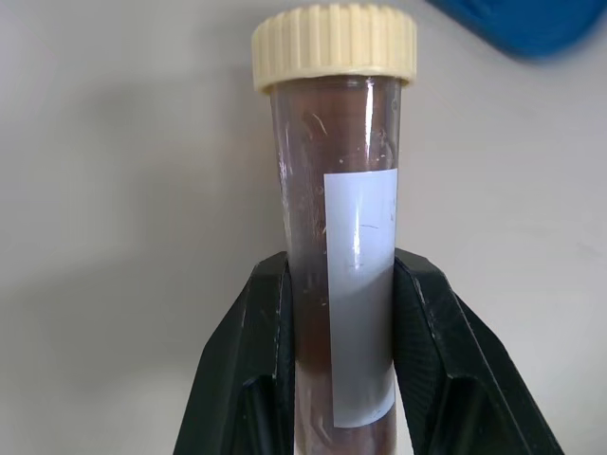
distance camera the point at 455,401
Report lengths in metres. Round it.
0.06 metres
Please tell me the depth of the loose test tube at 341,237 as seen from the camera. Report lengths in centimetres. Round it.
7 centimetres
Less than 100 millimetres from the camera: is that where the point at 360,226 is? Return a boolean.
true
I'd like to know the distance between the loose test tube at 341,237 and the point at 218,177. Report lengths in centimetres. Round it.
5 centimetres
